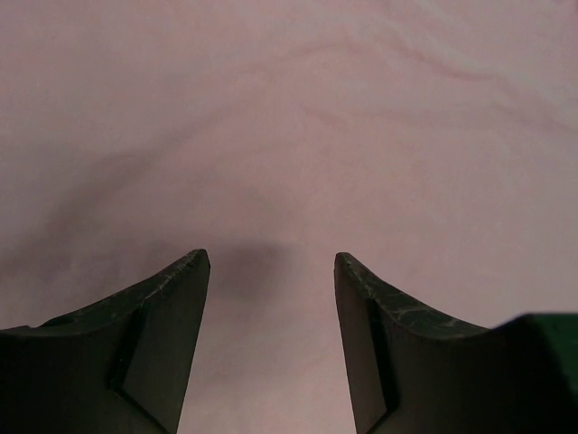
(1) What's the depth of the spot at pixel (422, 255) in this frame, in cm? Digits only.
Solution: 21.9
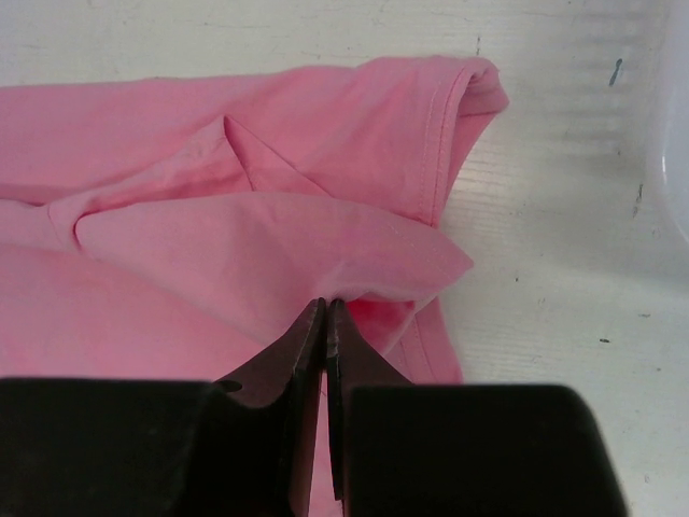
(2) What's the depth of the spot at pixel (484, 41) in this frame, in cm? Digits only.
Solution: 20.1
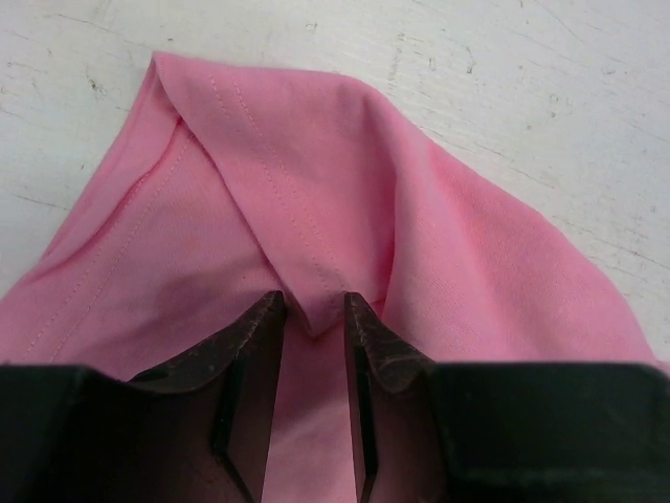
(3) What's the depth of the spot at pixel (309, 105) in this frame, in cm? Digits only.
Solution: 13.6
